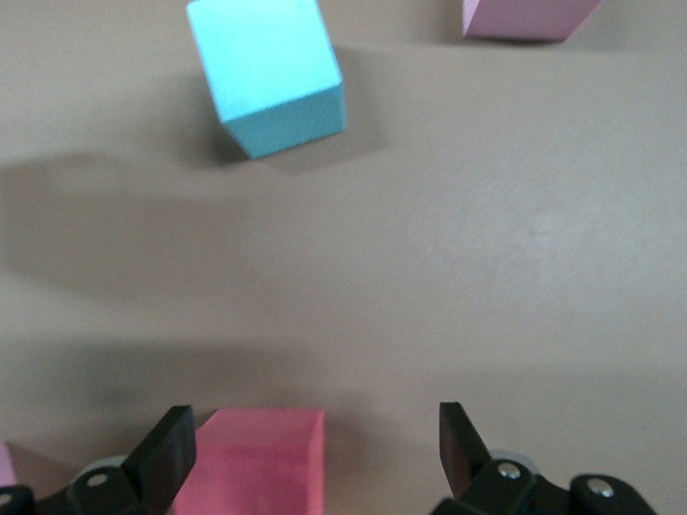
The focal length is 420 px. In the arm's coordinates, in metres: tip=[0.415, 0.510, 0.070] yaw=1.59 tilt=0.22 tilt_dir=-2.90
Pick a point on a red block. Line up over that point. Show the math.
Red block: pixel (252, 461)
Where the gripper would land: (332, 375)
Gap right in the picture: about -0.030 m
Gap up in the picture: about -0.025 m
Picture right, in the arm's axes = (cos(yaw), sin(yaw)) = (cos(1.59), sin(1.59)) = (-0.019, 1.000)
Picture up, in the arm's axes = (-sin(yaw), cos(yaw)) = (-1.000, -0.019)
Move = gap right * picture right + gap up * picture up = -0.030 * (-0.019, 1.000) + (-0.025) * (-1.000, -0.019) = (0.026, -0.030) m
Goal = tip + move = (0.415, 0.510) + (0.026, -0.030) = (0.441, 0.480) m
Length of the move = sqrt(0.026^2 + (-0.030)^2) = 0.040 m
Lined up before the move (within 0.02 m)? 0.040 >= 0.02, so no
